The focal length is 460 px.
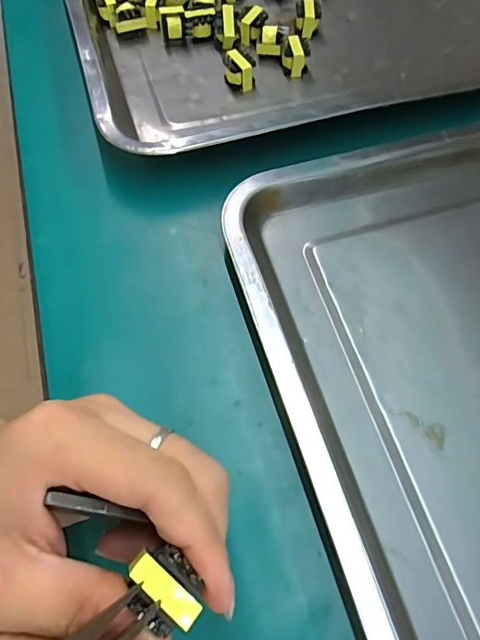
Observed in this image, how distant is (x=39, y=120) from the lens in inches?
13.08

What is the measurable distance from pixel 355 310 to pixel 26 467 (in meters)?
0.196

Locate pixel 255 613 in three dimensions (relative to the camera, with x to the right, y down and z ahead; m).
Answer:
(0.007, 0.138, 0.225)

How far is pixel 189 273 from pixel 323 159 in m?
0.116

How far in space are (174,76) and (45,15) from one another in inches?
4.97

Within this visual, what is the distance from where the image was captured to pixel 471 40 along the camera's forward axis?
1.231 ft

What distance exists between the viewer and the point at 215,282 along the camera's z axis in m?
0.290

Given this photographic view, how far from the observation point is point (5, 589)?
0.150 metres

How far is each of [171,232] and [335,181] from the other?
0.114 meters

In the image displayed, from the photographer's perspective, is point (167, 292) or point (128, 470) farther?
point (167, 292)

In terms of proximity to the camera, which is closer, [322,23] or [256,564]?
[256,564]

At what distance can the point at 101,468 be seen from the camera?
152 millimetres

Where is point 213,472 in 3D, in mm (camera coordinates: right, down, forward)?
(-10, 55, 174)

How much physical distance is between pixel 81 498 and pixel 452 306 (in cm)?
22.7

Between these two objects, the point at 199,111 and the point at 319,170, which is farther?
the point at 199,111

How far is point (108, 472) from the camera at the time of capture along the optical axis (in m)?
0.152

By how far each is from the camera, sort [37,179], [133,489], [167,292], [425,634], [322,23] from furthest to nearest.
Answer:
[322,23] → [37,179] → [167,292] → [425,634] → [133,489]

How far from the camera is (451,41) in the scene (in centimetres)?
37.2

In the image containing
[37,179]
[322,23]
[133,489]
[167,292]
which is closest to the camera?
[133,489]

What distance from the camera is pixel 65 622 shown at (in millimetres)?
150

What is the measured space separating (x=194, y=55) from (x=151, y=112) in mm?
75

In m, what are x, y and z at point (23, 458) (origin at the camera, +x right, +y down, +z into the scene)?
(-0.069, 0.044, 0.152)

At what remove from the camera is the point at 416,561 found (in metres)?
0.229
